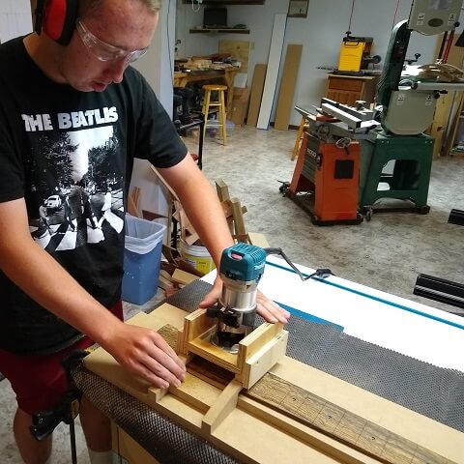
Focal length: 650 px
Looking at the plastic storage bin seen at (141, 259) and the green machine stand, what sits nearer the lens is the plastic storage bin.
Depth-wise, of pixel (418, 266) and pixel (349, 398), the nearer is pixel (349, 398).
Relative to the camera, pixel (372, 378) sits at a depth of 225 cm.
